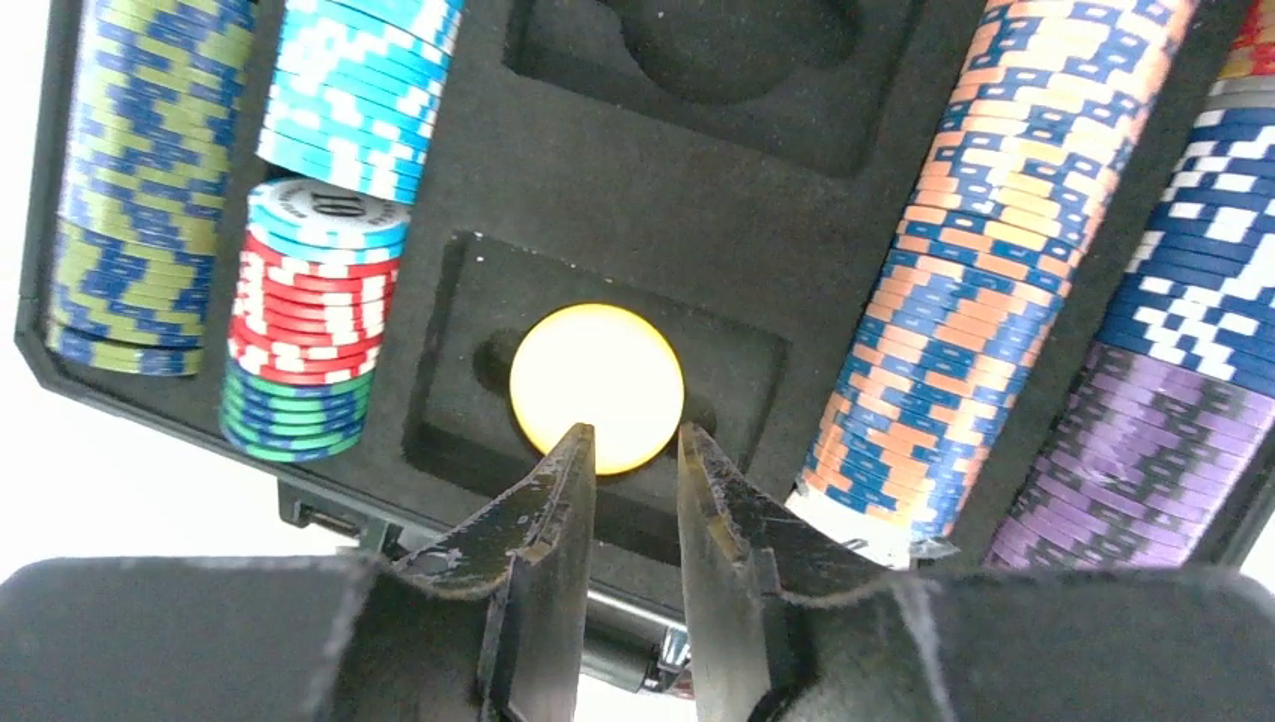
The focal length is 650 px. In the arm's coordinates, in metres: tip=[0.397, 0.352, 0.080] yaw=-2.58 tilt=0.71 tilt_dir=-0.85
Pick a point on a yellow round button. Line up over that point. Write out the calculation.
Yellow round button: at (596, 375)
Where the gripper would land: (651, 402)
Offset right in the picture ~ -0.015 m
Offset up in the picture ~ 0.006 m
Picture right, in the arm's axes = (cos(yaw), sin(yaw)) = (cos(-2.58), sin(-2.58)) = (-0.846, -0.533)
Picture up, in the arm's axes = (-sin(yaw), cos(yaw)) = (0.533, -0.846)
Move = offset right * picture right + offset up * picture up = -0.015 * (-0.846, -0.533) + 0.006 * (0.533, -0.846) = (0.016, 0.003) m
New position = tip + move = (0.397, 0.352) + (0.016, 0.003) = (0.413, 0.355) m
Distance to move = sqrt(0.016**2 + 0.003**2) = 0.016 m
Lined up to begin with (within 0.02 m)? 0.016 < 0.02, so yes
